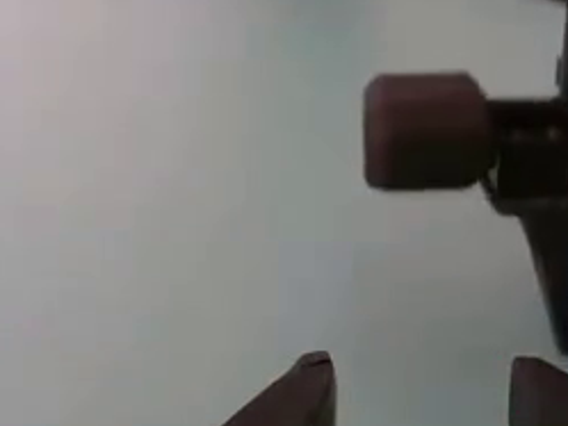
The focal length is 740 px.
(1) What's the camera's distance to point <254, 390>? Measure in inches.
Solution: 11.9 in
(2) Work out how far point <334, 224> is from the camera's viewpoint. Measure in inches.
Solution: 14.3 in
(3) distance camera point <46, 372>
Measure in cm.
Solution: 32.1 cm
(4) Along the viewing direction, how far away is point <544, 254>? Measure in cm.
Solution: 26.2 cm
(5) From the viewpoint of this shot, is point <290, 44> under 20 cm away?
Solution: no
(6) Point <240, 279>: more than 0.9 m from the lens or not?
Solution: no
